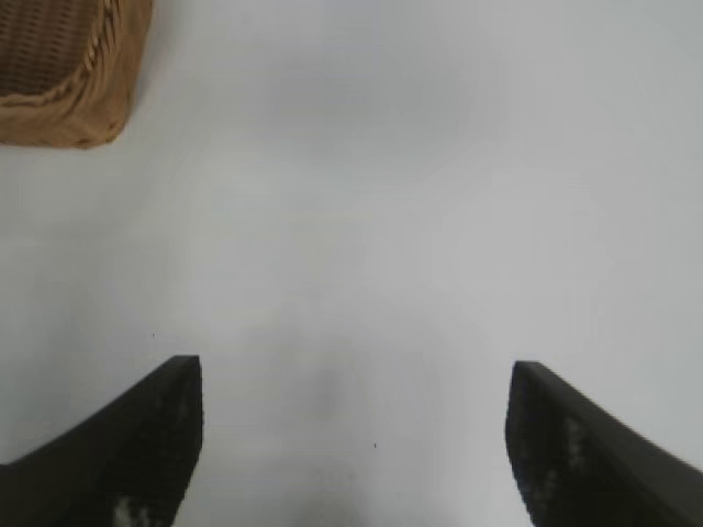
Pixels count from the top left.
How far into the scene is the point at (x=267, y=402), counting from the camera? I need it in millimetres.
315
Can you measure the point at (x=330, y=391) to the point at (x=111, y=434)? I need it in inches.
9
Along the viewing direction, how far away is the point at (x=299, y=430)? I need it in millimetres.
309
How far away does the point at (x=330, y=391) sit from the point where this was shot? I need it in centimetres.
32
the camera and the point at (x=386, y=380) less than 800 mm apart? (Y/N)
Y.
